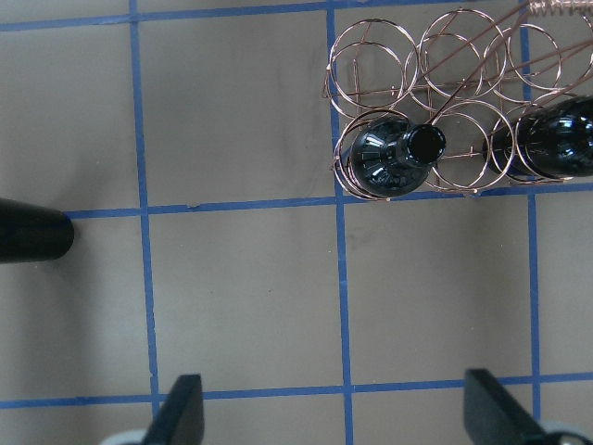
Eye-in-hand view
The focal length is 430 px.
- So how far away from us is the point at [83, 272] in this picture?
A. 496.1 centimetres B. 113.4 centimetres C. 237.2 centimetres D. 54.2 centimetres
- D. 54.2 centimetres
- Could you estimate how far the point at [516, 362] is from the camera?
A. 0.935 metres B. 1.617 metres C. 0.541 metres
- C. 0.541 metres
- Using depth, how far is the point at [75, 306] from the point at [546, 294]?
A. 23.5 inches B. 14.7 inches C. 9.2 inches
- A. 23.5 inches
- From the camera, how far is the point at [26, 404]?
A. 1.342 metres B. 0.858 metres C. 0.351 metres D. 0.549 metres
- D. 0.549 metres
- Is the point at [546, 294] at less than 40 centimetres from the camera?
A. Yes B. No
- B. No
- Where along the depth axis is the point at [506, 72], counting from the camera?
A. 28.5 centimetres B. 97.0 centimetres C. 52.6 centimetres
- C. 52.6 centimetres
